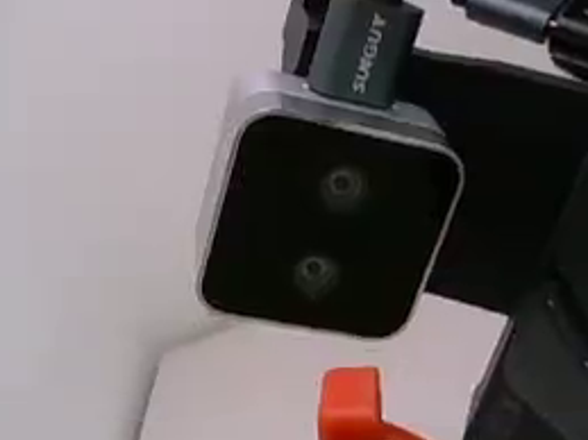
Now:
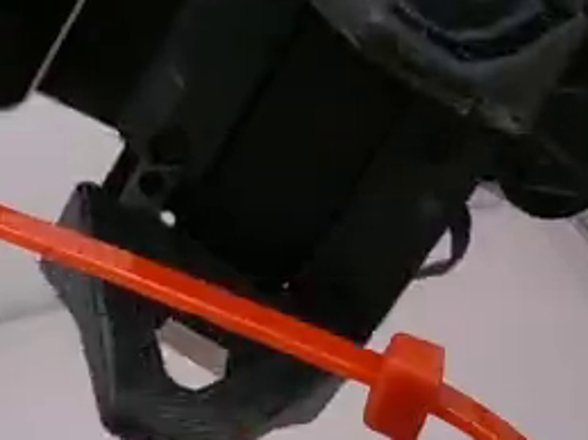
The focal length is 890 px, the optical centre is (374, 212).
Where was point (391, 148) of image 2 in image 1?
moved
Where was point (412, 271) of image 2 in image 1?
moved
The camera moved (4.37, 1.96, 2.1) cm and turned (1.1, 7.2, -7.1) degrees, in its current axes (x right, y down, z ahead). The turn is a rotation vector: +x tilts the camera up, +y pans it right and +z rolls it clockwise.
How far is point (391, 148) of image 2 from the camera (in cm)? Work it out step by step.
In image 1: it moved, so can't triangulate
Depth ~ 18.0 cm
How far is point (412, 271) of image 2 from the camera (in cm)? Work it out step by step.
In image 1: it moved, so can't triangulate
Depth ~ 18.8 cm
